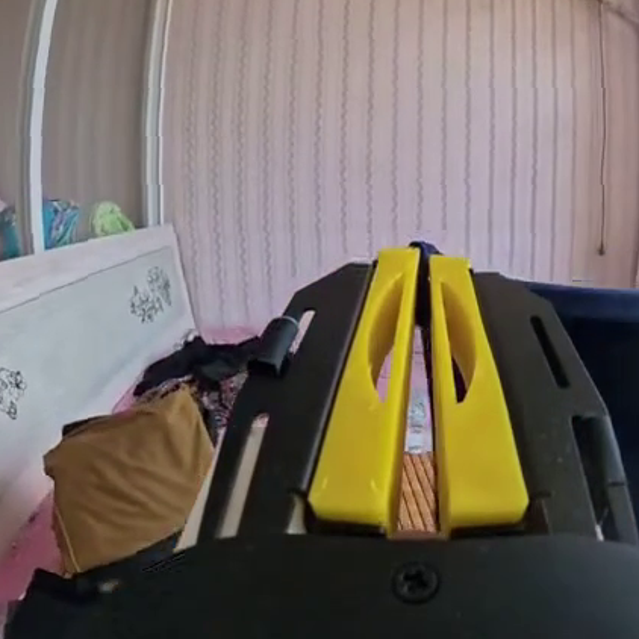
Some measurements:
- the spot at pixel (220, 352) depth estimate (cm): 235.3
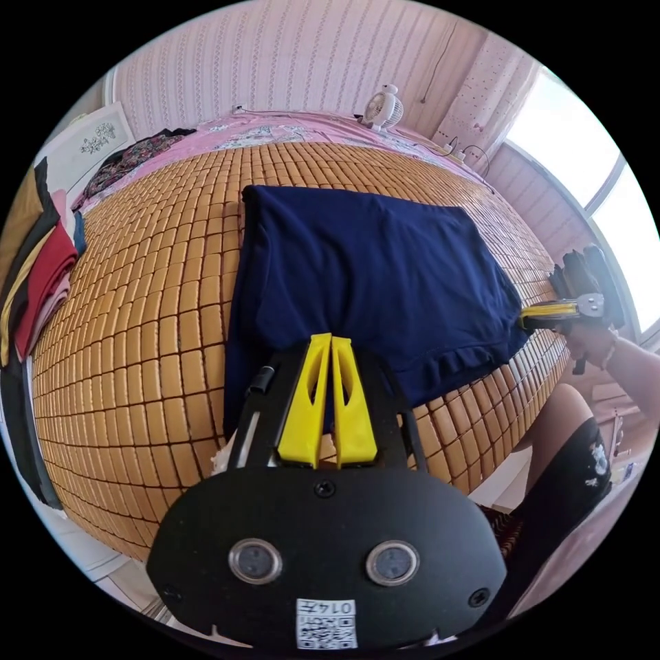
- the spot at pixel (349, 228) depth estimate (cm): 30.2
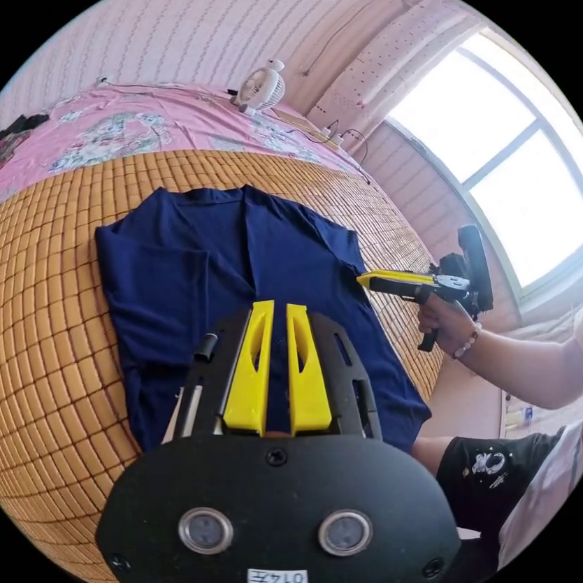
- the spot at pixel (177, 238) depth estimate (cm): 33.9
